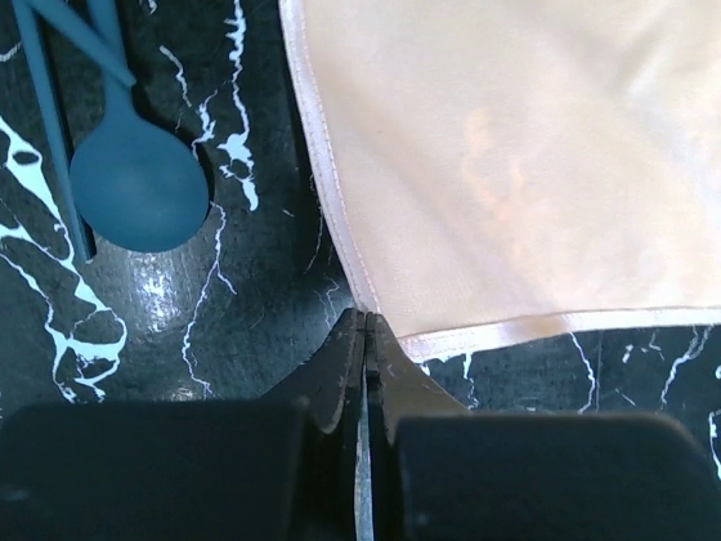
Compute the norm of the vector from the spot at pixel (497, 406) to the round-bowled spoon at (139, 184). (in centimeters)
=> 16.7
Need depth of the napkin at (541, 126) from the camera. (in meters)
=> 0.187
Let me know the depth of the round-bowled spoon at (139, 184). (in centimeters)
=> 16.1
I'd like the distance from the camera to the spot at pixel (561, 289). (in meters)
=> 0.208
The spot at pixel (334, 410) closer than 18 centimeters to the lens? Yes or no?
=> yes
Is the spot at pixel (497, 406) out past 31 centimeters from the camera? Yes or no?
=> no
